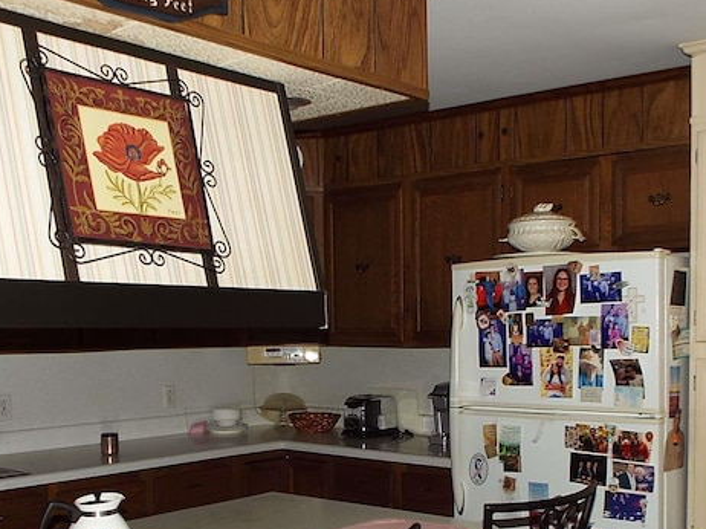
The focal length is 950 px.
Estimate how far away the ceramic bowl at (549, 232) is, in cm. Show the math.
Opposite edges: (510, 245), (574, 221)
Real size: about 26.9 cm
Apparent size = sqrt((574 - 510)^2 + (245 - 221)^2) = 68 px
Distance from the camera = focal length * real size / apparent size = 950 * 26.9 / 68 = 375.8 cm
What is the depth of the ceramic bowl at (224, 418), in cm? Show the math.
Opposite edges: (211, 417), (241, 417)
Real size: about 16.0 cm
Apparent size = 241 - 211 = 30 px
Distance from the camera = focal length * real size / apparent size = 950 * 16.0 / 30 = 506.7 cm
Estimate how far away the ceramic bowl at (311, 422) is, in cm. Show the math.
Opposite edges: (287, 417), (339, 421)
Real size: about 27.4 cm
Apparent size = sqrt((339 - 287)^2 + (421 - 417)^2) = 52 px
Distance from the camera = focal length * real size / apparent size = 950 * 27.4 / 52 = 500.6 cm
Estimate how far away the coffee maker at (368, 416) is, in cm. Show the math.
Opposite edges: (342, 415), (398, 415)
Real size: about 28.7 cm
Apparent size = 398 - 342 = 56 px
Distance from the camera = focal length * real size / apparent size = 950 * 28.7 / 56 = 486.9 cm
